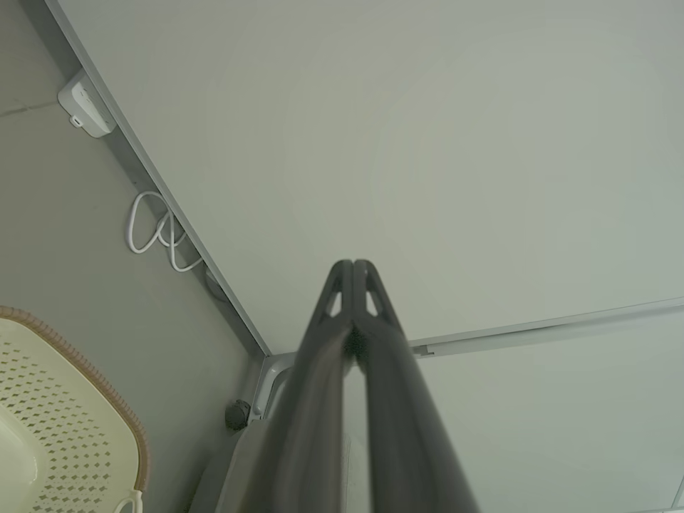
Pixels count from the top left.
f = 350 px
Query: Please give distance of the spot at [543, 393] from the spot at [449, 40]. Report lengths in centimeters. Tell me briefly.
Result: 95.4 cm or so.
Query: Tell me: the spot at [90, 68] or the spot at [543, 393], which is nearer the camera? Tell me briefly.
Result: The spot at [90, 68], it seems.
Query: I'd like the distance from the camera to the spot at [578, 370]. Report lengths in centimeters. Tell me briefly.
Result: Maybe 89.1 cm.
